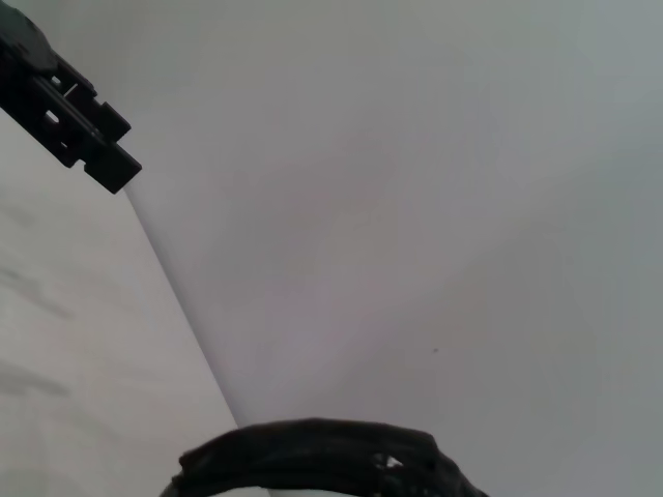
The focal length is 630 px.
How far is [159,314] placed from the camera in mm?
534

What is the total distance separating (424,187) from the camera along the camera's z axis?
18.48 inches

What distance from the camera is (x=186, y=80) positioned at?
66.3 cm

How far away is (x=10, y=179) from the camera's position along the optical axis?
0.52m

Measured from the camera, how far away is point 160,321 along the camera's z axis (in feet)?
1.73

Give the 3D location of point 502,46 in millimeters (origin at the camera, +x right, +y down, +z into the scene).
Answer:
(120, -149, 461)

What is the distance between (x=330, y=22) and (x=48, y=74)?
334 mm

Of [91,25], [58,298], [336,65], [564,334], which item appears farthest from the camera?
[91,25]

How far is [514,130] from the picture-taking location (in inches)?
17.31

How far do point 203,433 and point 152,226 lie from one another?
254mm

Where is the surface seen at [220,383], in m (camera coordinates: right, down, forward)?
(-0.100, 0.113, 0.530)

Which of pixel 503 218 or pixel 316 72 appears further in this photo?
pixel 316 72

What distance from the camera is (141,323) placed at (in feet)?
1.65

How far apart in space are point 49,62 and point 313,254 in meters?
0.27

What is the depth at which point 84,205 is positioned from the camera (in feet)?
1.90

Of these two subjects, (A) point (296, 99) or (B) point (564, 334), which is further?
(A) point (296, 99)

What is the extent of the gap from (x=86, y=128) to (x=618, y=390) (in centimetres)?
31.5

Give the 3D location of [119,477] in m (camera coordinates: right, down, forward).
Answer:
(-0.128, 0.133, 0.369)

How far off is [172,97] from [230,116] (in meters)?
0.10

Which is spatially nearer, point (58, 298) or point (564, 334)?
point (564, 334)

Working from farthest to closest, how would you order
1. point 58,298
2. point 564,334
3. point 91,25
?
1. point 91,25
2. point 58,298
3. point 564,334

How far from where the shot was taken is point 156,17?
2.369 feet

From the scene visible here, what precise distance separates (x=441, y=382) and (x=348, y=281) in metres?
0.11
